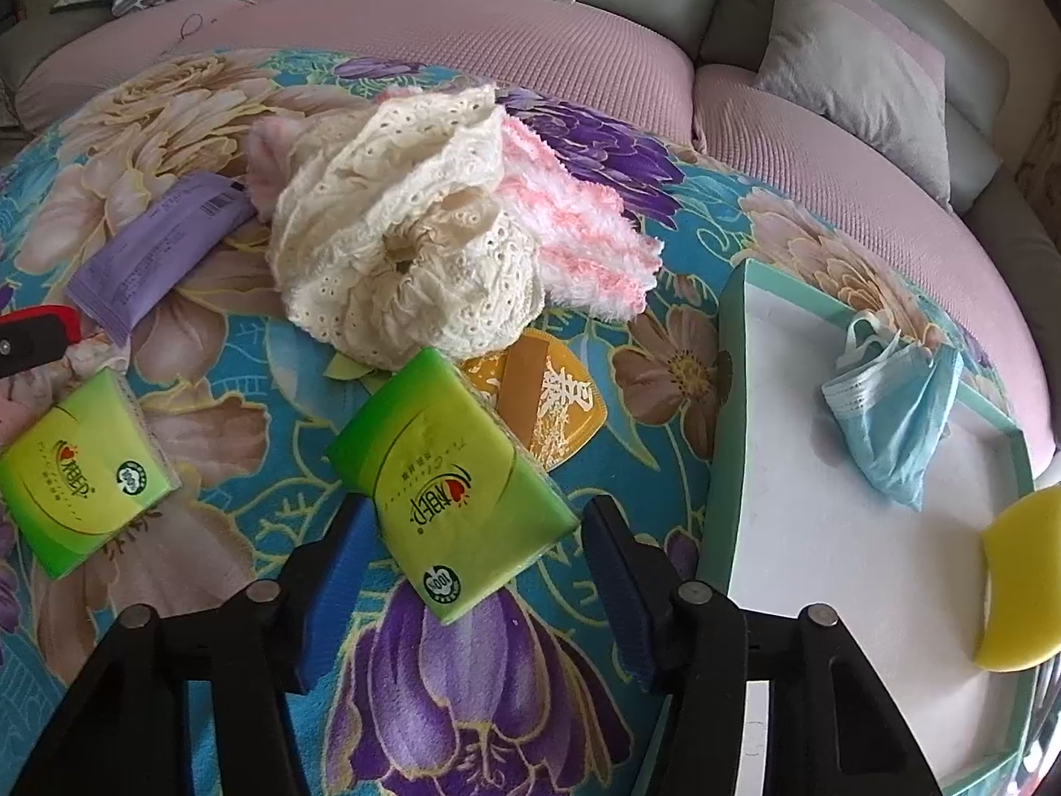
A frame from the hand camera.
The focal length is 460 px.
**What is the depth value of the green tissue pack seen at 471,510?**
112 mm

**How long is the green tissue pack seen at 471,510 physically?**
62 mm

